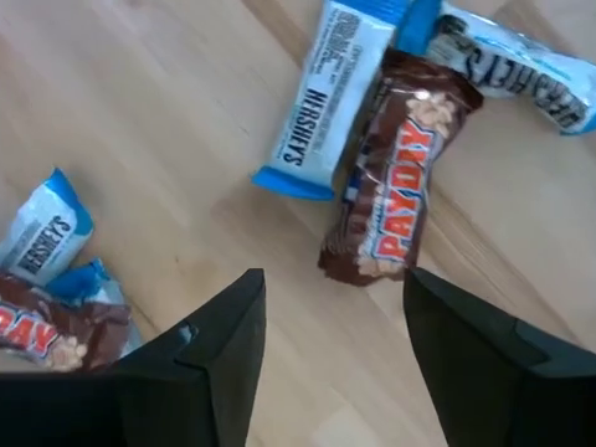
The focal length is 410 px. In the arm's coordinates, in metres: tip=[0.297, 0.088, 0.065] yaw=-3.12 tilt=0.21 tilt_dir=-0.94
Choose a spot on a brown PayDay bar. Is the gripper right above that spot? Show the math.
Brown PayDay bar: at (400, 186)
Spot straight below the gripper: (350, 244)
Error right in the picture ≈ 0.018 m
Error up in the picture ≈ 0.024 m
Picture right, in the arm's axes = (cos(yaw), sin(yaw)) = (cos(-3.12), sin(-3.12)) = (-1.000, -0.022)
Picture up, in the arm's axes = (-sin(yaw), cos(yaw)) = (0.022, -1.000)
Move = error right · picture right + error up · picture up = 0.018 · (-1.000, -0.022) + 0.024 · (0.022, -1.000) = (-0.017, -0.024) m
New position = tip + move = (0.297, 0.088) + (-0.017, -0.024) = (0.280, 0.064) m
Length of the move = √((-0.017)² + (-0.024)²) = 0.029 m
Lined up (within 0.02 m)? 0.029 ≥ 0.02, so no
